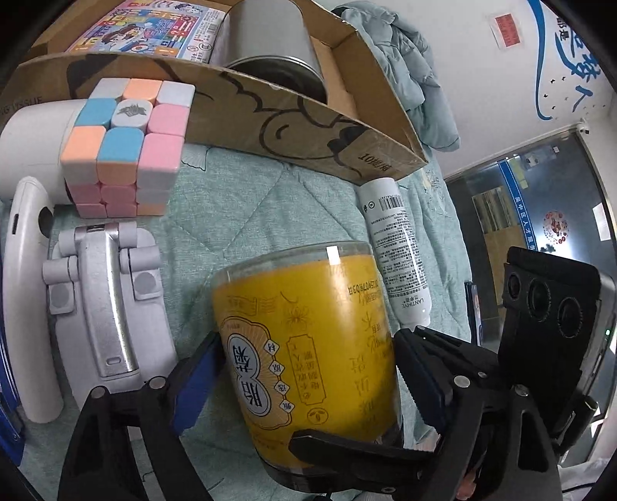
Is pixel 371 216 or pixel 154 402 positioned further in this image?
pixel 371 216

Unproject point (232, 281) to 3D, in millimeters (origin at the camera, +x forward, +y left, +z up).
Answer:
(94, 31, -6)

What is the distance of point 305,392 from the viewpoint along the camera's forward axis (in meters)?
0.083

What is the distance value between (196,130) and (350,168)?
14.9 cm

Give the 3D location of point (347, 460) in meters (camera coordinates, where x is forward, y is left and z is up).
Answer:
(0.062, -0.014, -0.067)

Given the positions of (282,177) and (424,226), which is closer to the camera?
(282,177)

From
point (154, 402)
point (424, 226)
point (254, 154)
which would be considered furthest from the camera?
point (424, 226)

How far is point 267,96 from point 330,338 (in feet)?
0.449

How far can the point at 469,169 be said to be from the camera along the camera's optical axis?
1975mm

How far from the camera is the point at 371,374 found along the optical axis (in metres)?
0.089

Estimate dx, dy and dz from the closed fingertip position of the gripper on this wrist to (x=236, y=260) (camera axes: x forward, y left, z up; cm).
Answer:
(2.1, 4.7, 3.9)

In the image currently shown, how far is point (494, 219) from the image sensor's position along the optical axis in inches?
73.51

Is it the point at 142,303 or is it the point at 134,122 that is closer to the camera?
the point at 134,122

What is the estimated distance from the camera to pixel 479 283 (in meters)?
2.058

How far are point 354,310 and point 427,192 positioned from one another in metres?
0.428

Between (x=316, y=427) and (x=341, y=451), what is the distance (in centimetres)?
1.7

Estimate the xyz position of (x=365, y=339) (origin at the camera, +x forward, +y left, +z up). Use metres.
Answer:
(0.092, -0.023, -0.029)

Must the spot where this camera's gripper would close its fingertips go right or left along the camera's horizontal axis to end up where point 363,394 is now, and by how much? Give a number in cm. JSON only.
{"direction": "right", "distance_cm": 2.3}

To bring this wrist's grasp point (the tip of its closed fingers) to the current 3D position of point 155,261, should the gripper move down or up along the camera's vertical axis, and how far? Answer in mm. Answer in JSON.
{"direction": "up", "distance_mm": 38}

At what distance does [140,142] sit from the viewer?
72 mm

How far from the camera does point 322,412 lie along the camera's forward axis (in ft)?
0.265

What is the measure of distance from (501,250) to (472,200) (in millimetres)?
617

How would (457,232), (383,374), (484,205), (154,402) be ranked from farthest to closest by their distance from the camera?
(484,205) → (457,232) → (383,374) → (154,402)

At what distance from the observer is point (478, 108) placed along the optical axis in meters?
1.065

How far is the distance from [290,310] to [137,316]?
82mm

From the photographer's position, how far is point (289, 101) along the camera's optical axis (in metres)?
0.122

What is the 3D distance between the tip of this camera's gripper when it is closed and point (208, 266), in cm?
7.1
